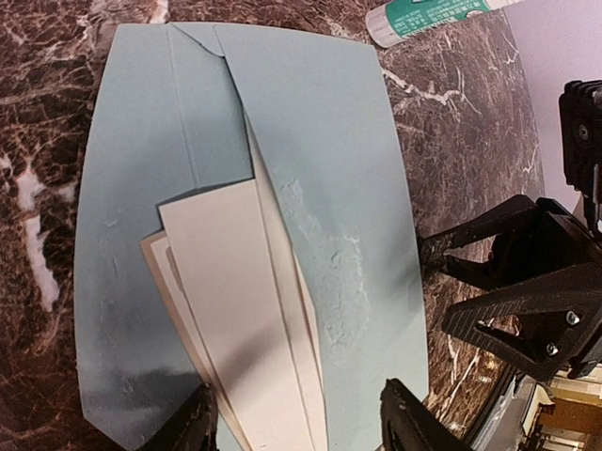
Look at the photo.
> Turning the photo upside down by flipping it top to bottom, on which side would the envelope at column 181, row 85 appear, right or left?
left
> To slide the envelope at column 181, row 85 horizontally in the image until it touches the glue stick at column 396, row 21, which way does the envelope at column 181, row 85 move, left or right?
right
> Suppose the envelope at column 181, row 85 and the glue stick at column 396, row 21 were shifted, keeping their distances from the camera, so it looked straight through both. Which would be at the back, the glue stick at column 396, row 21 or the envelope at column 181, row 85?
the glue stick
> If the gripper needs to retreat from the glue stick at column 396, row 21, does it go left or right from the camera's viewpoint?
left
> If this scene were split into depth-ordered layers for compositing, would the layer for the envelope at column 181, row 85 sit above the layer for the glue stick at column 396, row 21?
yes
